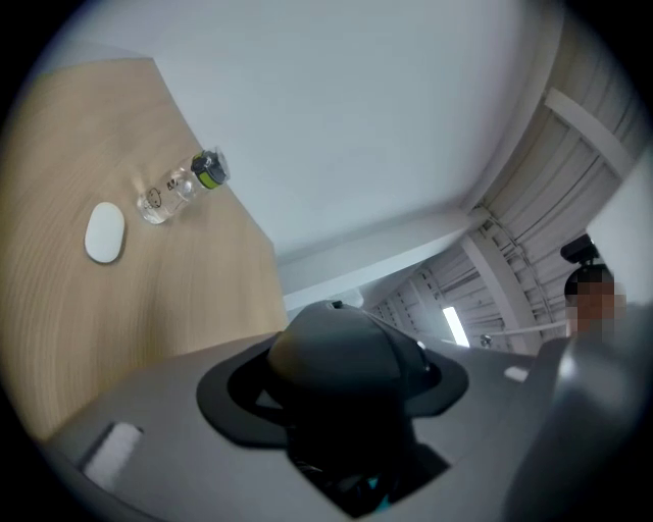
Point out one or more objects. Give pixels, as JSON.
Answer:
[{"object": "telephone", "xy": [342, 357]}]

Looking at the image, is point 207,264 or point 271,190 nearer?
point 207,264

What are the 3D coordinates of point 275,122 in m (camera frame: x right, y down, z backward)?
(-0.157, -0.412, -0.356)

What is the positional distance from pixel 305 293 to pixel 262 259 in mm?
520

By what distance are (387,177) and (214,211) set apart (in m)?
0.740

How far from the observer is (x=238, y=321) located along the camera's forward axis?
1.139 ft

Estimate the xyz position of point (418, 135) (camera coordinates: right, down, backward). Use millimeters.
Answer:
(380, -530, -487)

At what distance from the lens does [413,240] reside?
1076 mm

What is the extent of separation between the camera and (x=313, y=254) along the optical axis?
1.093m

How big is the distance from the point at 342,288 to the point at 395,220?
0.676 metres

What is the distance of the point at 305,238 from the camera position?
932 mm

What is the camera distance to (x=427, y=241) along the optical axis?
1.069m

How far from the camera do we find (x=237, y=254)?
44.8cm

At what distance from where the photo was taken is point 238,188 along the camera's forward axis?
50.5 centimetres

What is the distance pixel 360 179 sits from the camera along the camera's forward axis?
65.6cm

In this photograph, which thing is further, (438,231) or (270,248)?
(438,231)

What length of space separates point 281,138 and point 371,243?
871 millimetres

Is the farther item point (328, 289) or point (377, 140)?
point (328, 289)
